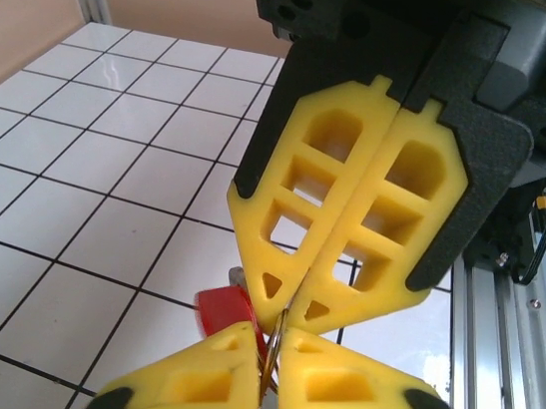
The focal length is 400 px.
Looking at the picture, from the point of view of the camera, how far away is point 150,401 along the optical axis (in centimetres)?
6.1

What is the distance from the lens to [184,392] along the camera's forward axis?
0.235 feet

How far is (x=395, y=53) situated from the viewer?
0.271ft

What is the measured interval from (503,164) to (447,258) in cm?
2.2

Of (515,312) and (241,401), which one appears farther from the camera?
(515,312)

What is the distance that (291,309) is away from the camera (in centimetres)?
9.5

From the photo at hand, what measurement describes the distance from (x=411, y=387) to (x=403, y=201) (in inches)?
1.46

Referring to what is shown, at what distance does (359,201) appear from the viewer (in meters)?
0.087

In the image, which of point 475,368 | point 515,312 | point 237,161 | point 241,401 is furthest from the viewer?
point 237,161

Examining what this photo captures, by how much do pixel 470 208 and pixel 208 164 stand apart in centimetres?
45.3

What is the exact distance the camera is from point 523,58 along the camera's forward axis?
0.251 ft

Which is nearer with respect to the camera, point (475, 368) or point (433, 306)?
point (475, 368)

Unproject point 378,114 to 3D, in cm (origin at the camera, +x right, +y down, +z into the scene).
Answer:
(2.2, -1.9, 8.3)

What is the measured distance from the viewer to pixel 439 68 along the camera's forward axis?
0.079 meters

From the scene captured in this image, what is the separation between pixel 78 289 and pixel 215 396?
0.366 m

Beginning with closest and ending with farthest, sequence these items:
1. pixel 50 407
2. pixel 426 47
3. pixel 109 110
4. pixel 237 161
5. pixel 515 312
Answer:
pixel 426 47
pixel 50 407
pixel 515 312
pixel 237 161
pixel 109 110

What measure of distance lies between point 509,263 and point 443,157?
1.338 feet

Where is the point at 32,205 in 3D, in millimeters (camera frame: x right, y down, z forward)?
(-284, 2, 454)

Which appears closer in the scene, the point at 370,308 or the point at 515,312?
the point at 370,308

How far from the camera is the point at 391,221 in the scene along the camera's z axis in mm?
95

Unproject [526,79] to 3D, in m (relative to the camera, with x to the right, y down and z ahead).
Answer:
(0.049, -0.024, 0.077)

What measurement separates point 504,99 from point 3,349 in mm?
419

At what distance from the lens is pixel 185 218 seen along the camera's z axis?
452mm
